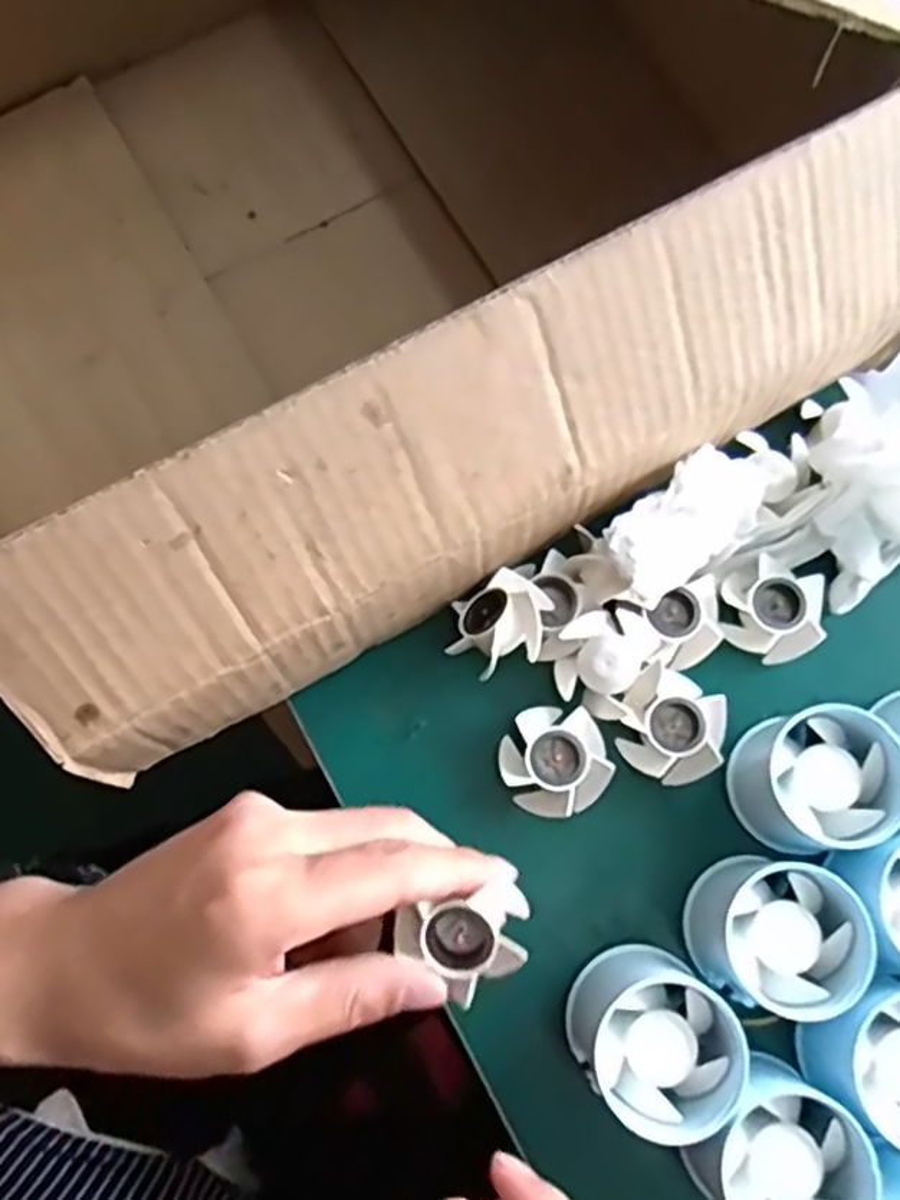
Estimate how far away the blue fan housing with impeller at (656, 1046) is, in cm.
32.3
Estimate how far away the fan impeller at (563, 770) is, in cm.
36.5
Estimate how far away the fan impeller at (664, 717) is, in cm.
36.8
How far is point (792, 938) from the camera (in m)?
0.309
